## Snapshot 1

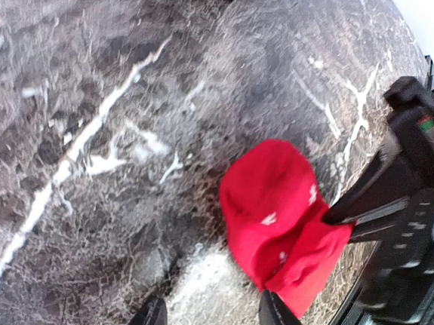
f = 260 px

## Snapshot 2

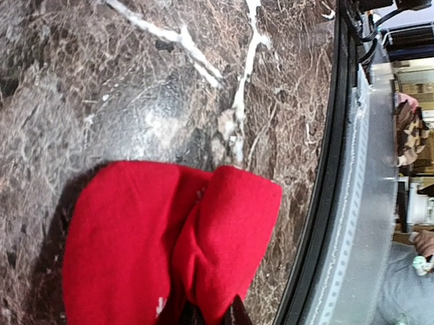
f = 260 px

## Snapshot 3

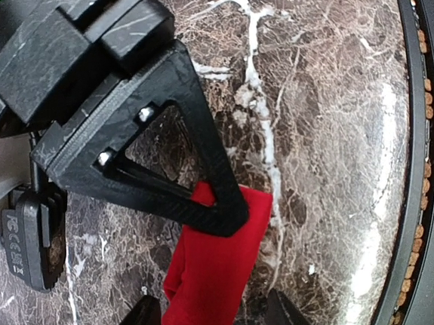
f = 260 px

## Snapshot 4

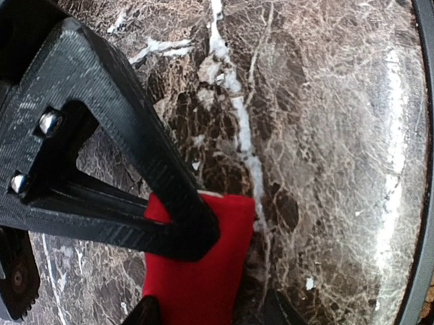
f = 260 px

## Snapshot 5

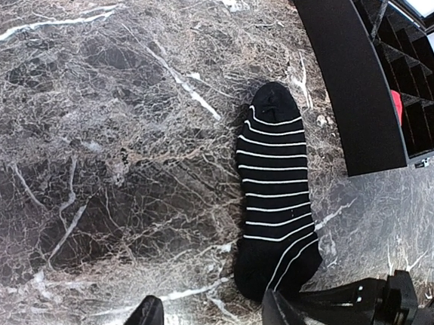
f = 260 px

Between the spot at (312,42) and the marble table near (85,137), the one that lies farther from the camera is the spot at (312,42).
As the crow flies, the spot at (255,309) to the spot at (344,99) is twenty-three centimetres.
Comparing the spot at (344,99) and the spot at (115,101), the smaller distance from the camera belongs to the spot at (115,101).
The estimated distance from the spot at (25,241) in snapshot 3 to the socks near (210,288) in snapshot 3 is nine centimetres.
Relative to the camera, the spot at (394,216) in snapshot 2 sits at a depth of fifty-three centimetres.
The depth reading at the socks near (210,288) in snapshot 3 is eleven centimetres.
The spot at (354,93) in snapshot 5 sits twenty-four centimetres from the camera.
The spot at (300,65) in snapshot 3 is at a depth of fourteen centimetres.
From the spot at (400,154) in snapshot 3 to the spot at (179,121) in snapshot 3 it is thirteen centimetres.
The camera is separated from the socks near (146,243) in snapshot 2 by eight centimetres.
